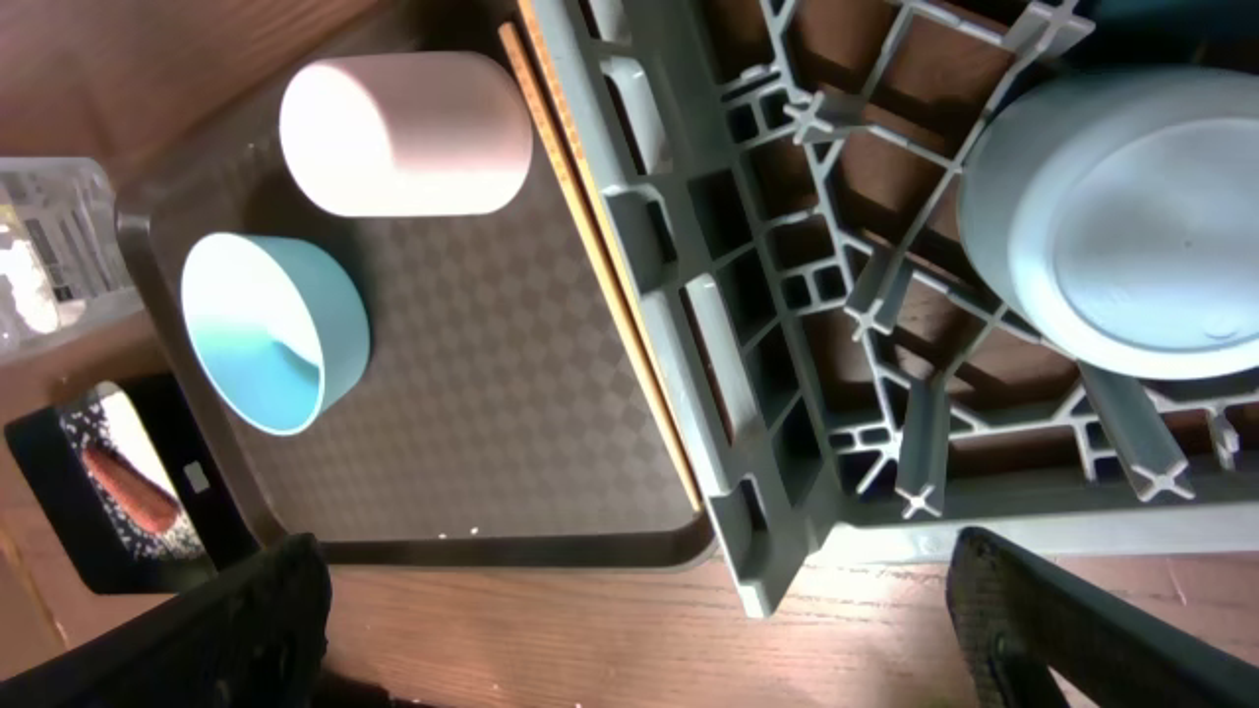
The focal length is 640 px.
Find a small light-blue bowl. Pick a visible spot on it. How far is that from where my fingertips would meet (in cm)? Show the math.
Where the fingertips would meet: at (622, 585), depth ≈ 9.5 cm
Small light-blue bowl: at (268, 295), depth ≈ 39.9 cm
Forward = object depth - fingertip depth = 39.9 - 9.5 = 30.4 cm
Right of the fingertips ≈ -22.3 cm
Down from the fingertips ≈ -6.9 cm
Straight-line distance = sqrt(forward^2 + right^2 + down^2) = sqrt(30.4^2 + (-22.3)^2 + (-6.9)^2) = 38.3 cm
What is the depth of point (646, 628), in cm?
36.2
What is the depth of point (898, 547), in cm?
24.8
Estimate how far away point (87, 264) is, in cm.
43.7
